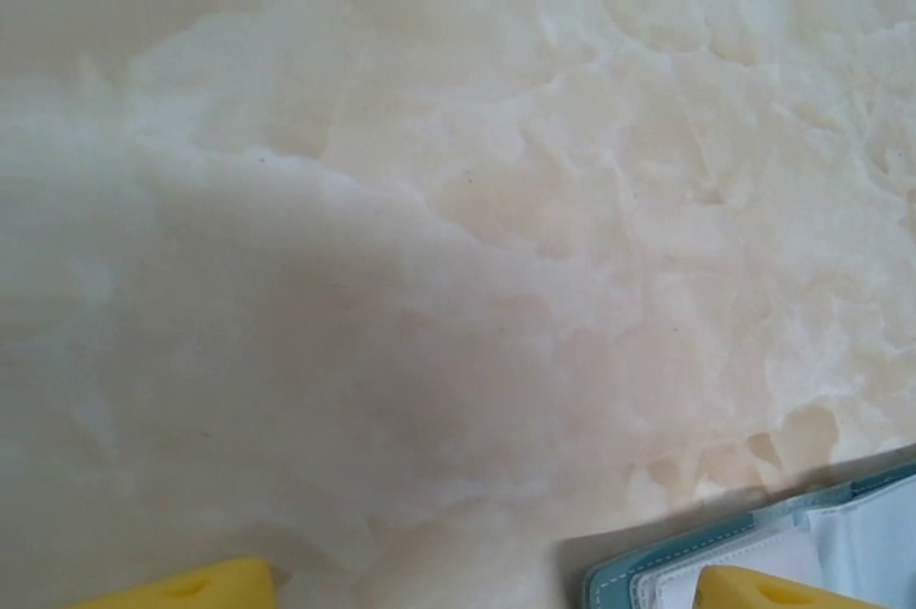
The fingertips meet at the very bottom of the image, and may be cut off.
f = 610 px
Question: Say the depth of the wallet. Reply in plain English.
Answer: Relative to the camera, the wallet sits at a depth of 17.4 cm.

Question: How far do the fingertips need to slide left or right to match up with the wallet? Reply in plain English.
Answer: In the left-right direction, the wallet is displaced from the claw by 11.6 cm right.

